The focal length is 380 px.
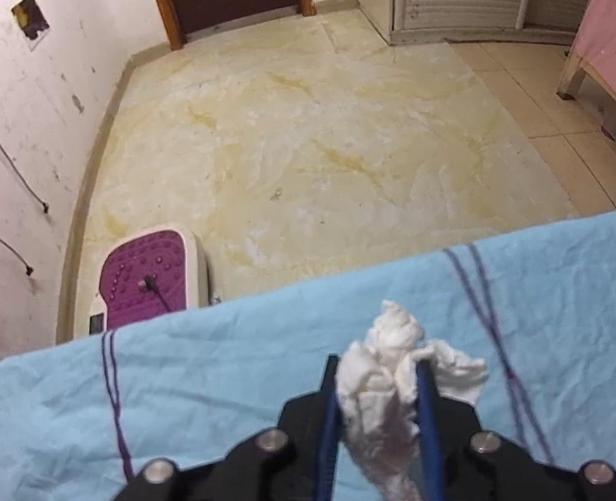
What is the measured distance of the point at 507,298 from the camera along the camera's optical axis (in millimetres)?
172

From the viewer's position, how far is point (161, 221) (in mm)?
1272

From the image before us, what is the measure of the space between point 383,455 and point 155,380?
0.13 meters

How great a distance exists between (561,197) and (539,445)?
1.26 m

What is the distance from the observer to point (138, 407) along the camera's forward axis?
0.562 ft

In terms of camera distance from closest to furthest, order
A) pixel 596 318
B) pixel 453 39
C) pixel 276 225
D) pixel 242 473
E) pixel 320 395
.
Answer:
pixel 242 473 → pixel 320 395 → pixel 596 318 → pixel 276 225 → pixel 453 39

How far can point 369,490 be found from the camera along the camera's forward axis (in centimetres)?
13.7

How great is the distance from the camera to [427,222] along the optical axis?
110.4cm

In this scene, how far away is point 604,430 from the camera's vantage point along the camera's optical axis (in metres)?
0.13

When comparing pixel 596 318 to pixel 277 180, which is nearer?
pixel 596 318

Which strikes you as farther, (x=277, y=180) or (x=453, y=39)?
(x=453, y=39)

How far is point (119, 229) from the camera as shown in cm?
128.8

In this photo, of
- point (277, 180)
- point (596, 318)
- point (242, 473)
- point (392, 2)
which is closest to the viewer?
point (242, 473)

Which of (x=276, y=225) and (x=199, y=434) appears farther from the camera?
(x=276, y=225)

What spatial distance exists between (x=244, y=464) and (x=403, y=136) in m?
1.38

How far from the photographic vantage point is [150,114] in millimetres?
1653

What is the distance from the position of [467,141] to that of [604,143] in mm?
674

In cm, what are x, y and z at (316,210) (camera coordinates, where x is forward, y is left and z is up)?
(118.7, -2.5, 12.6)

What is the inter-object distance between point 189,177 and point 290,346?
1.31 meters

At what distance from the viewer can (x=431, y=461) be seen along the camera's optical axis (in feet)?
0.23

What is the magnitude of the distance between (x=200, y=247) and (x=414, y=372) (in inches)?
40.74

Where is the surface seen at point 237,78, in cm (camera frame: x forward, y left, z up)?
(168.8, 37.5, 83.7)

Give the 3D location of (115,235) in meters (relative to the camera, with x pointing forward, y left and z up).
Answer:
(1.277, 0.728, 0.068)
